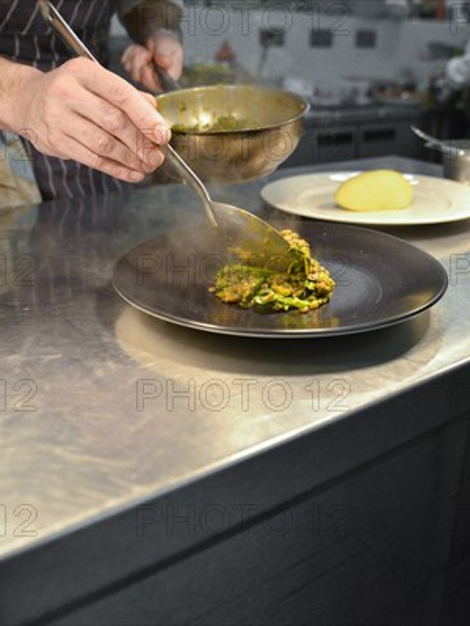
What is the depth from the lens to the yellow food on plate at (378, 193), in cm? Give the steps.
Edges: (334, 194), (412, 191)
True size parallel to the image plane ≈ 14.8 cm
Size in the image = √((412 − 334)² + (194 − 191)²) = 78 px
Focal length ≈ 710 px
Distance from the camera = focal length × true size ÷ size in the image = 710 × 14.8 ÷ 78 = 134.7 cm
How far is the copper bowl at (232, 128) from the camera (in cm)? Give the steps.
Edges: (164, 119), (308, 103)
True size parallel to the image plane ≈ 23.3 cm
Size in the image = √((308 − 164)² + (119 − 103)²) = 145 px
Distance from the camera = focal length × true size ÷ size in the image = 710 × 23.3 ÷ 145 = 114.1 cm
